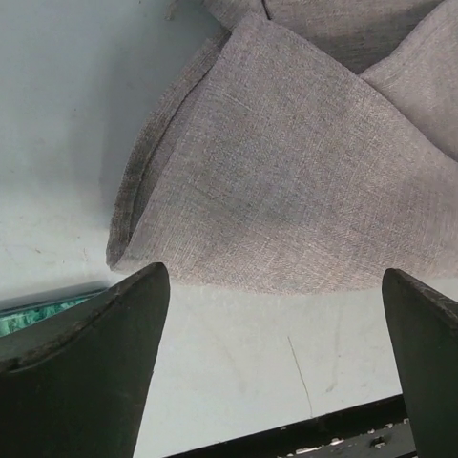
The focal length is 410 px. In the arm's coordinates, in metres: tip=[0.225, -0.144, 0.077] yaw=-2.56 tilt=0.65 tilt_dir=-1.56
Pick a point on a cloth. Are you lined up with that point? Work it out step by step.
Cloth: pixel (385, 134)
Going straight down, the gripper lands at: (243, 246)
Offset right in the image ≈ 0.069 m
Offset up in the image ≈ 0.045 m
Image right, in the arm's axes = (cos(yaw), sin(yaw)) = (cos(-2.56), sin(-2.56)) = (-0.836, -0.549)
Image up, in the arm's axes = (-sin(yaw), cos(yaw)) = (0.549, -0.836)
Move = offset right × image right + offset up × image up = 0.069 × (-0.836, -0.549) + 0.045 × (0.549, -0.836) = (-0.033, -0.076) m
New position = tip + move = (0.225, -0.144) + (-0.033, -0.076) = (0.192, -0.220) m
Distance to move = √((-0.033)² + (-0.076)²) = 0.083 m
Lined up (within 0.02 m)? 0.083 ≥ 0.02, so no
